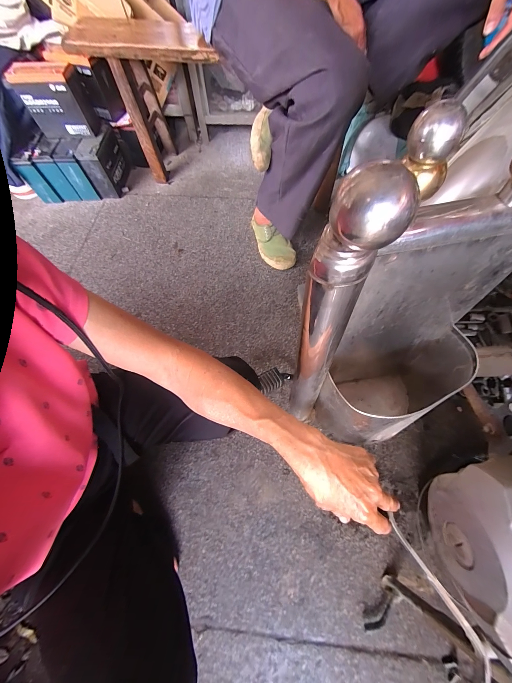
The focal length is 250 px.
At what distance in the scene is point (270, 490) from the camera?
1.984ft

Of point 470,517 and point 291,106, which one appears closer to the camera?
point 470,517

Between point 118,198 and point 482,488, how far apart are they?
132.6 cm

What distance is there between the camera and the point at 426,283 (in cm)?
21.6

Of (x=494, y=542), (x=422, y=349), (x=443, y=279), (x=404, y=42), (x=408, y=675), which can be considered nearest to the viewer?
(x=443, y=279)

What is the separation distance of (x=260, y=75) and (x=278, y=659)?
1.151 m

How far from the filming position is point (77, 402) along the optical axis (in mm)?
282

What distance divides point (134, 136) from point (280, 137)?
82.0 centimetres

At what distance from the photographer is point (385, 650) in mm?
500

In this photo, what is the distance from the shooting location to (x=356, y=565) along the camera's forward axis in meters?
0.545

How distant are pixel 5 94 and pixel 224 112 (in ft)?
2.565

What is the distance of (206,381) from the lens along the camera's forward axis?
0.307 metres

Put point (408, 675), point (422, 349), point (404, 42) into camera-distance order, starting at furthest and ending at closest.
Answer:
point (404, 42)
point (408, 675)
point (422, 349)

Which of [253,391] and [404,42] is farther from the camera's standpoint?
[404,42]

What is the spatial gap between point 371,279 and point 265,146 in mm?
569

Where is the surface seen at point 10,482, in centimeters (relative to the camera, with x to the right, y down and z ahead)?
(-21.4, 12.2, 21.9)

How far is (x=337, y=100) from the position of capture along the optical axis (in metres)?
0.431

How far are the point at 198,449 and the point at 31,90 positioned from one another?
1.235 meters

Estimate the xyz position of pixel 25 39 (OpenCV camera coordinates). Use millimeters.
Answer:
(-767, -1004, 827)

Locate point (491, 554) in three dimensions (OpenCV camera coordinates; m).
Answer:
(0.216, 0.196, 0.237)

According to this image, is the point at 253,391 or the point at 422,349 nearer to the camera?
the point at 253,391

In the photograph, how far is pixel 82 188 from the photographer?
3.248 ft

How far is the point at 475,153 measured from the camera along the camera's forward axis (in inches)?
12.27
